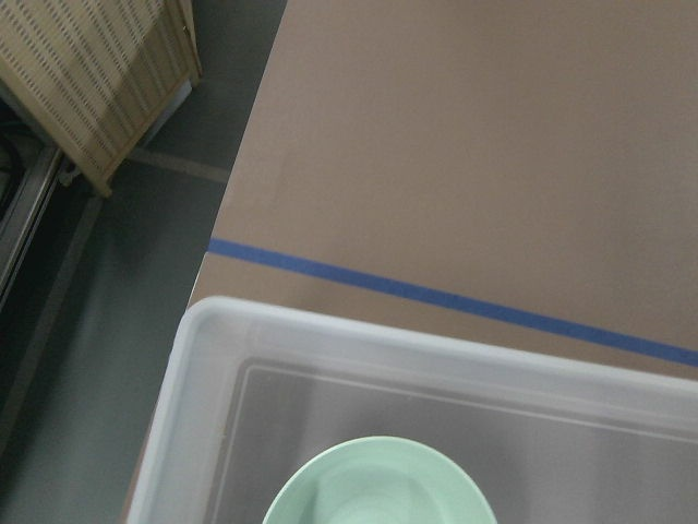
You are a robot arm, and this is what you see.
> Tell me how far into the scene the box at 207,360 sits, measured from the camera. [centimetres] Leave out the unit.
24.4
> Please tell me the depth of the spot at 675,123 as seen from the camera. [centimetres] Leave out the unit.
37.3
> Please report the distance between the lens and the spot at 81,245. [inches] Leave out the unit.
44.9
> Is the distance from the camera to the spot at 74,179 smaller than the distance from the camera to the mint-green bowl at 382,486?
No
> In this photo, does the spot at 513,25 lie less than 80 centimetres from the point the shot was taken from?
Yes
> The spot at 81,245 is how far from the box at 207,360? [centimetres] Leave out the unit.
104.7
